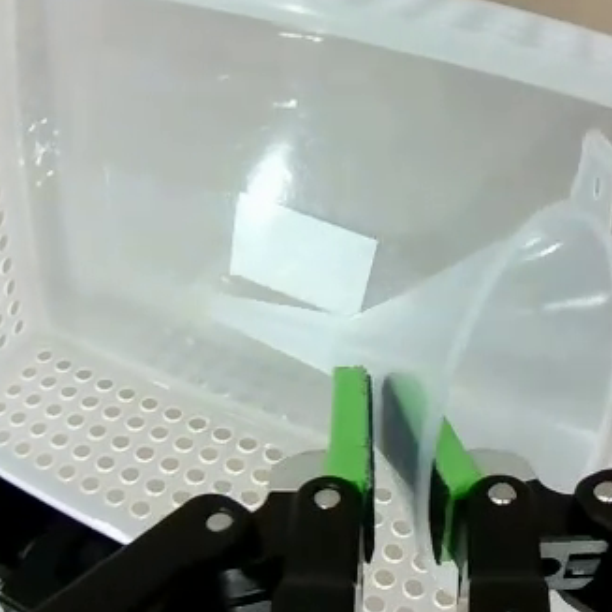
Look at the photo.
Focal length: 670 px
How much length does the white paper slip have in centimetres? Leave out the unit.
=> 5.1
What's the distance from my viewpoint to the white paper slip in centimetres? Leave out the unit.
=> 23.2
